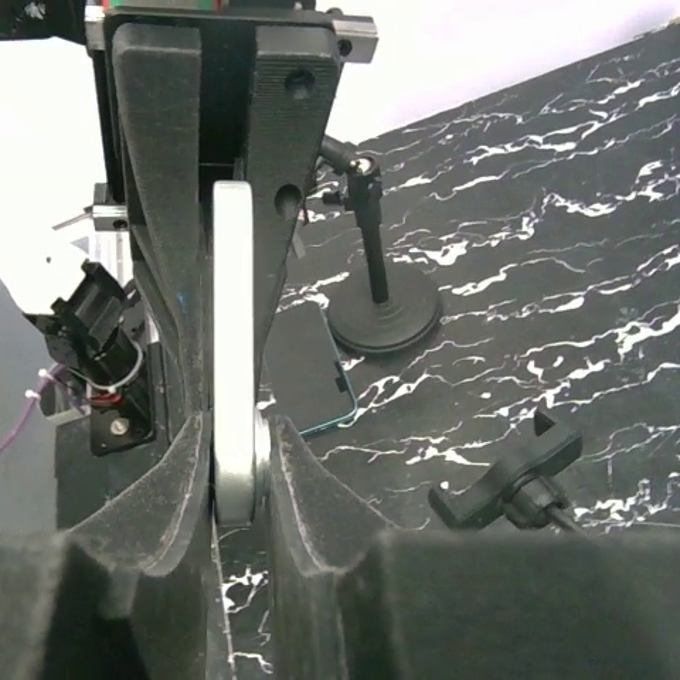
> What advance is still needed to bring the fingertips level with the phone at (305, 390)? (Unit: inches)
Something like 10.4 in.
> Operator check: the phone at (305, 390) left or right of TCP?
Right, as far as I can tell.
